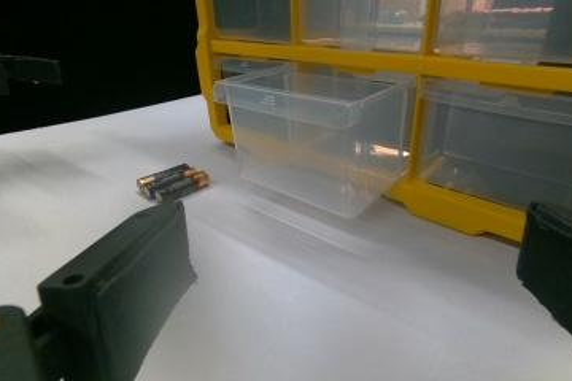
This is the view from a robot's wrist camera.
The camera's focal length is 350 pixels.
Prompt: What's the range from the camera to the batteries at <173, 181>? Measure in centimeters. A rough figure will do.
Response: ~31 cm

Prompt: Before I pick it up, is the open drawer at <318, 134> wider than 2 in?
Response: yes

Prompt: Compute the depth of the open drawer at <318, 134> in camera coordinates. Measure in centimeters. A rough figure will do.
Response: ~22 cm

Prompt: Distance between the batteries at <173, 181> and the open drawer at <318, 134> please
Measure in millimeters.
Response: ~162 mm

